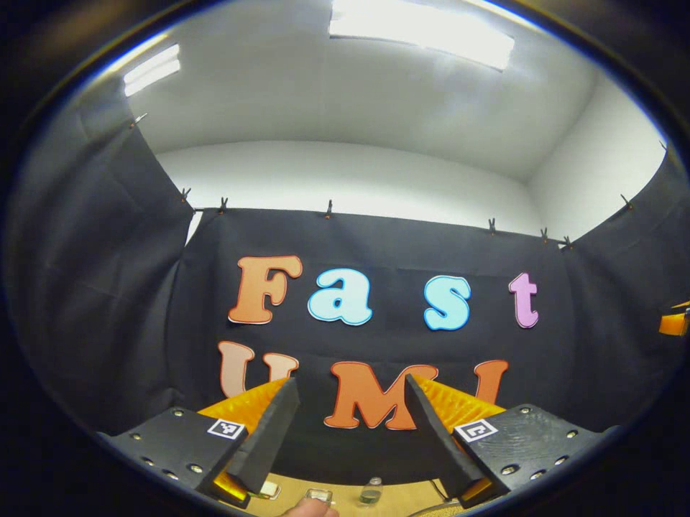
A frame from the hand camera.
Input: distance from the spot at 383,252 to the spot at 240,323?
(A) 53 cm (B) 387 cm (C) 200 cm (D) 103 cm
Output: A
Input: Quick one: the spot at 534,211 or the spot at 383,252, which is farther out from the camera?
(A) the spot at 383,252 (B) the spot at 534,211
Output: B
Input: checking depth order, the spot at 285,346 or the spot at 300,278 nearer the camera?
(A) the spot at 285,346 (B) the spot at 300,278
Output: A
Input: Estimate the distance between the camera and the spot at 240,323.
(A) 21 cm (B) 64 cm (C) 37 cm (D) 12 cm
Output: B
Input: I need the actual distance from the spot at 532,283 to the spot at 300,278, not the on-screen one.
(A) 33 cm (B) 20 cm (C) 85 cm (D) 53 cm
Output: C
Input: Determine the distance from the spot at 534,211 to the spot at 285,346.
(A) 58 cm (B) 114 cm (C) 29 cm (D) 228 cm
Output: D
Input: How far is the spot at 532,283 from where the picture was taken?
(A) 39 cm (B) 65 cm
Output: B
